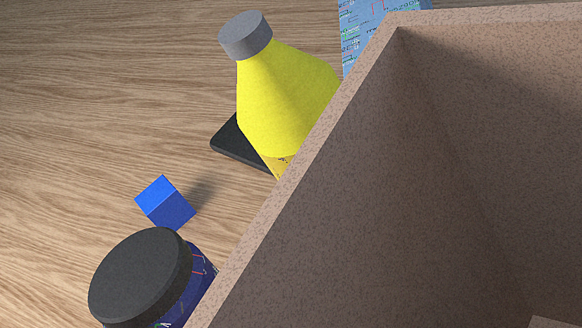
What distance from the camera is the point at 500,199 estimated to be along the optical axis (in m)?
0.332

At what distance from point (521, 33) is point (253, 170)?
15.82 inches

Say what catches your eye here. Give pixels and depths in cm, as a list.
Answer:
- jar [150, 281]: 41.1 cm
- block [164, 204]: 60.4 cm

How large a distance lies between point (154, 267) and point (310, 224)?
197mm

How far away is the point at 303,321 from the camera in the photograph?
0.249 m

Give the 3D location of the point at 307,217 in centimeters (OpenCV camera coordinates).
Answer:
(0.6, 1.8, 24.5)

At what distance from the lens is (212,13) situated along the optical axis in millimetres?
882

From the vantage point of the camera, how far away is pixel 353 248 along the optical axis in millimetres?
267

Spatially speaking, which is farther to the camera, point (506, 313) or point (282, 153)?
point (282, 153)

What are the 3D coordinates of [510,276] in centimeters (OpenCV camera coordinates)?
(11.8, 6.0, 37.8)

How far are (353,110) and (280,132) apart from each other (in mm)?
162

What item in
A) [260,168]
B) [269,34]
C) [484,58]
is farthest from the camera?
[260,168]

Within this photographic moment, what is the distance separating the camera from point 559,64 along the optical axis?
24.8 cm

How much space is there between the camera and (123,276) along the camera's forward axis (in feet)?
1.398

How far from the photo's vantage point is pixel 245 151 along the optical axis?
63.9 cm

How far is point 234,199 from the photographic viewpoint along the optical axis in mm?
612

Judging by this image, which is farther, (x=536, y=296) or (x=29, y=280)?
(x=29, y=280)

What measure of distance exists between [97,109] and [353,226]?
2.128ft
